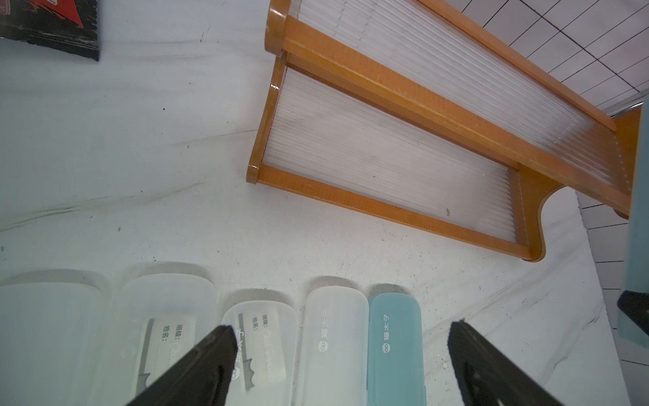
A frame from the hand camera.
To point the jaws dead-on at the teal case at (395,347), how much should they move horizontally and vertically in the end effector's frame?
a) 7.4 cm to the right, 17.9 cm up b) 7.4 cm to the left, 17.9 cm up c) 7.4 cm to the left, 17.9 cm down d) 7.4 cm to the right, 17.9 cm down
d
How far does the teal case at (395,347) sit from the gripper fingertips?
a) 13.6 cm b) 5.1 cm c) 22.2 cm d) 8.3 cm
c
